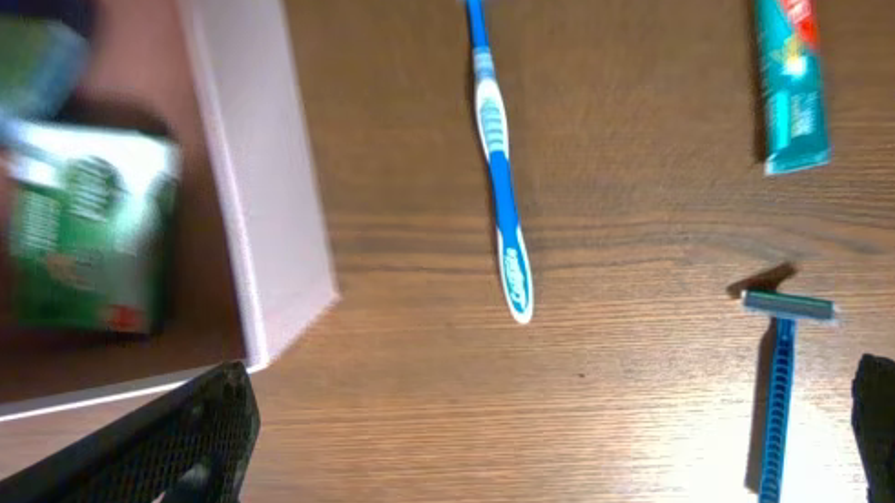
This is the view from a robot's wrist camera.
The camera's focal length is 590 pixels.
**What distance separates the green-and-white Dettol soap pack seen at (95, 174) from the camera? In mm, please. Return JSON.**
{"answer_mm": 248}

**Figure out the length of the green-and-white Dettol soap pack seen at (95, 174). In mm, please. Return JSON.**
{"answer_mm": 87}

